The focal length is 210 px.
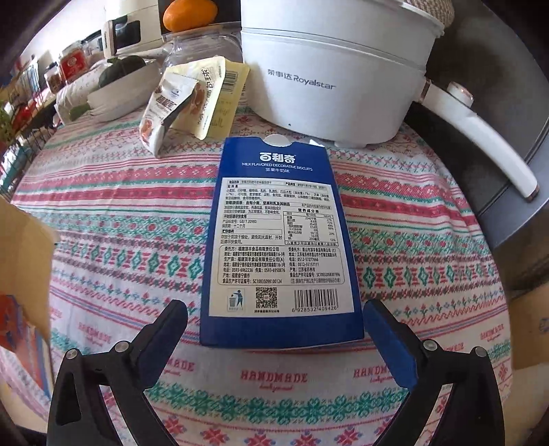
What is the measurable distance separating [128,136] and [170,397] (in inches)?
12.35

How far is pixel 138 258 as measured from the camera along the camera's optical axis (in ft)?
0.46

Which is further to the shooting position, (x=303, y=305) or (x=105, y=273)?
(x=105, y=273)

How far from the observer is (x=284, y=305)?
0.341ft

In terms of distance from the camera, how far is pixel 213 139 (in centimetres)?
20.9

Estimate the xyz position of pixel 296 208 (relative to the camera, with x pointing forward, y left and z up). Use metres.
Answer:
(0.133, -0.013, 0.021)

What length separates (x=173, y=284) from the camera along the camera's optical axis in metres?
0.13

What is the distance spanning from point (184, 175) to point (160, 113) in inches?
3.56

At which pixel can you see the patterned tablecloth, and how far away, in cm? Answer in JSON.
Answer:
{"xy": [113, 247], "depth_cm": 14.3}

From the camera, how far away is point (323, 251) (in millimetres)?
122

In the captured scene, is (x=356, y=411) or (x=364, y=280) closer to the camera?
(x=356, y=411)

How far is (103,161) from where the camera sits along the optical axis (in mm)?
195

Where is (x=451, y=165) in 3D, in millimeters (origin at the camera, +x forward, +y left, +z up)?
(304, -362, 158)

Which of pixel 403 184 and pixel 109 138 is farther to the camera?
pixel 109 138

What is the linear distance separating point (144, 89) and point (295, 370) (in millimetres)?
426

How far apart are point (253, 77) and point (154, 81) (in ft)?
0.75

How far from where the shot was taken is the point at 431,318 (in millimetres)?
124

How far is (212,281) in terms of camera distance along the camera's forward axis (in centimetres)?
10.5

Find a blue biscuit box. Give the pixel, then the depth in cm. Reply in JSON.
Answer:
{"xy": [280, 237], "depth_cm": 12.2}
